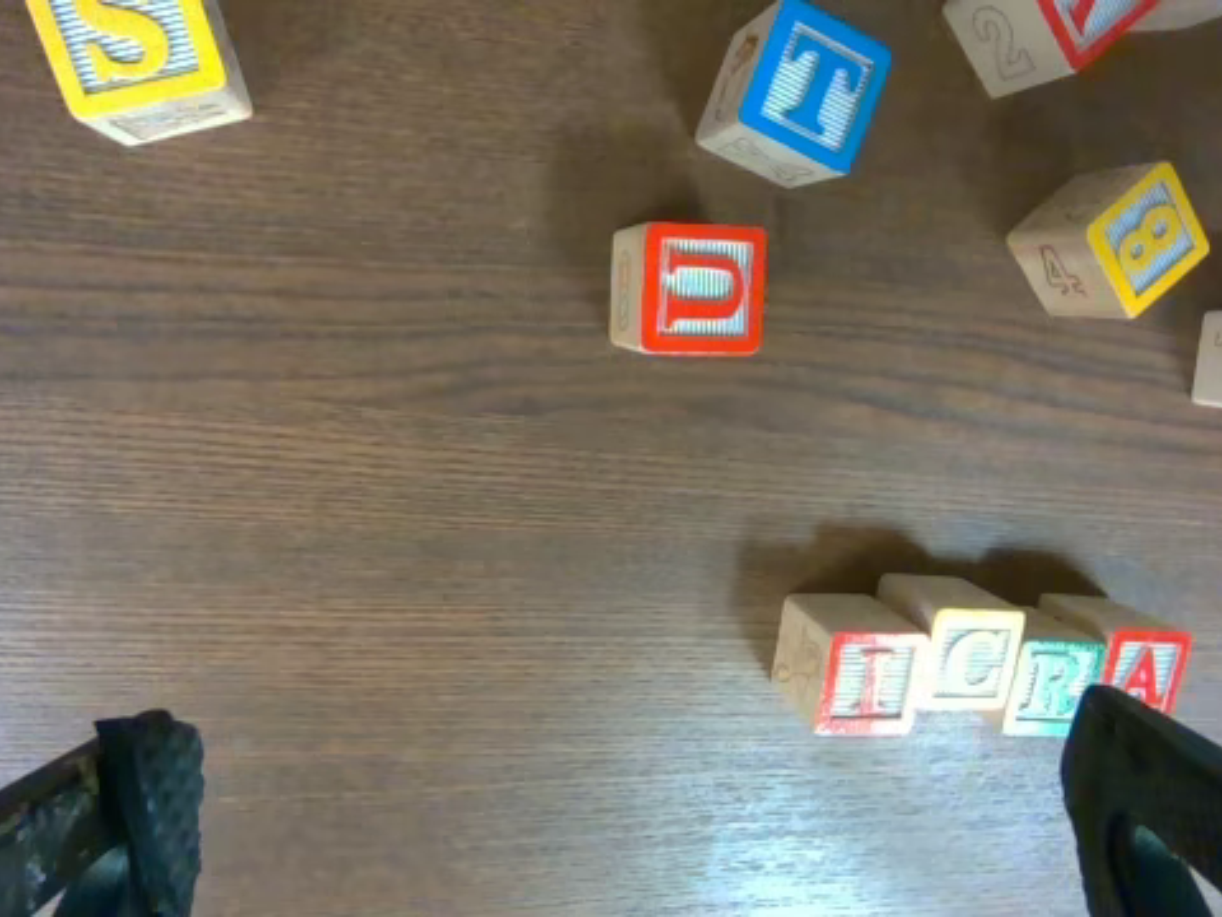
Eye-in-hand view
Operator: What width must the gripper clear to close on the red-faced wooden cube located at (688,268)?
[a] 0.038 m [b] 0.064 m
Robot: [a]
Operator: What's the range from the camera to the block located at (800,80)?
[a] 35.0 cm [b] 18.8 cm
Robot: [b]
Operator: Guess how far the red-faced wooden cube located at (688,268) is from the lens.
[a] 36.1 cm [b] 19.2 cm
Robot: [b]
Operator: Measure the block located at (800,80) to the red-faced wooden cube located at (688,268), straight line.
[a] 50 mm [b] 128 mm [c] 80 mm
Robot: [a]
